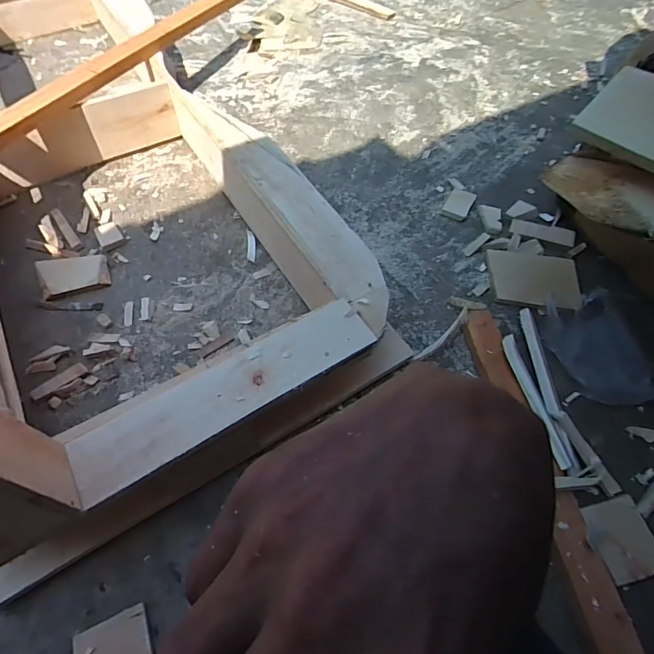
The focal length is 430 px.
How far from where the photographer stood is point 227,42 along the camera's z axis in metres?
1.493

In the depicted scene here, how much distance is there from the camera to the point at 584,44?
58.18 inches

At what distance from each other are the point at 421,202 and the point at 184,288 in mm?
614

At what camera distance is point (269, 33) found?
4.974ft

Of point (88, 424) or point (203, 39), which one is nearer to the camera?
point (88, 424)

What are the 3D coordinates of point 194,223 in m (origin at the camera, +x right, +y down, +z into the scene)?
(-0.323, -0.253, 1.051)

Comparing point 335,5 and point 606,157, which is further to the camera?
point 335,5

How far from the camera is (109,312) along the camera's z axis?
0.900 m

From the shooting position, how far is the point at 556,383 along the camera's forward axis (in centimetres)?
82.6

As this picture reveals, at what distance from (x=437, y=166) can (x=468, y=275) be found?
0.371 metres

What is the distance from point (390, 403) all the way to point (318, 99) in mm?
1388

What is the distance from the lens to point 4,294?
90.8 cm

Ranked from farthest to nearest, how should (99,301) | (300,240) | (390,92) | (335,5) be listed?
(335,5), (390,92), (99,301), (300,240)

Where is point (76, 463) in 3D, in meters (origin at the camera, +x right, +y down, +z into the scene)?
(-0.324, 0.177, 0.551)

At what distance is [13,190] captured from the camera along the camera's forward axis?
1.067 m

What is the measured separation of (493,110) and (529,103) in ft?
0.392

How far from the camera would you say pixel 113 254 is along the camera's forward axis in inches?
38.65

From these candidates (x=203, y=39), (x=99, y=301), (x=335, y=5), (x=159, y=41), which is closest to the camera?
(x=99, y=301)

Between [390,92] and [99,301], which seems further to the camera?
[390,92]

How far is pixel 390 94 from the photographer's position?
4.336ft

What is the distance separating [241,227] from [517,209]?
0.669 m

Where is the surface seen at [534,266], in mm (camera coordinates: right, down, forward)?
(456, -131, 936)

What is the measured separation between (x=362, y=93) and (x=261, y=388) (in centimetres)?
109.1
